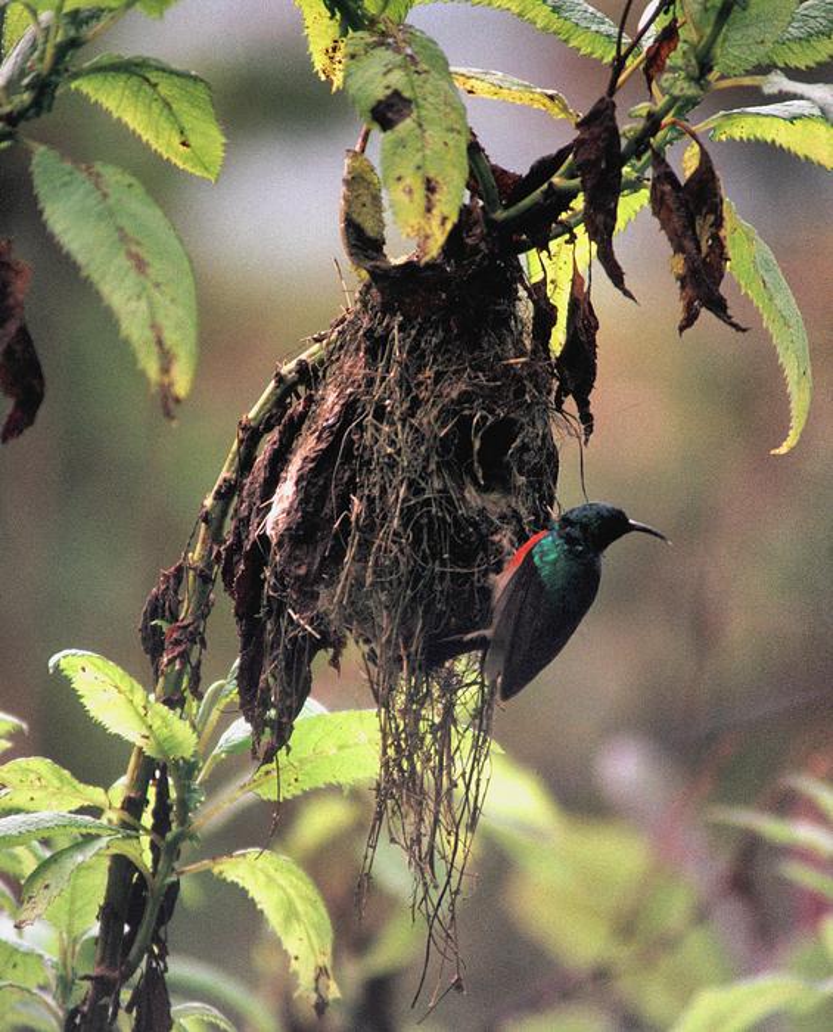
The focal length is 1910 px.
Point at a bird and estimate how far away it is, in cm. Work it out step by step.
Position in the image: (544, 593)
Edge pixels: (485, 675), (609, 507)
Apparent size = √((609 − 485)² + (675 − 507)²) = 209 px
True size ≈ 8.4 cm
Distance = focal length × true size / apparent size = 1910 × 8.4 / 209 = 76.8 cm
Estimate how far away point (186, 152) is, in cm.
63.5
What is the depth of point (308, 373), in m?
0.731
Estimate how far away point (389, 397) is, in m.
0.714
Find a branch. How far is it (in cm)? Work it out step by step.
Position in the image: (174, 693)
Edge pixels: (86, 1029), (316, 345)
Apparent size = √((316 − 86)² + (1029 − 345)²) = 722 px
True size ≈ 26.9 cm
Distance = focal length × true size / apparent size = 1910 × 26.9 / 722 = 71.2 cm
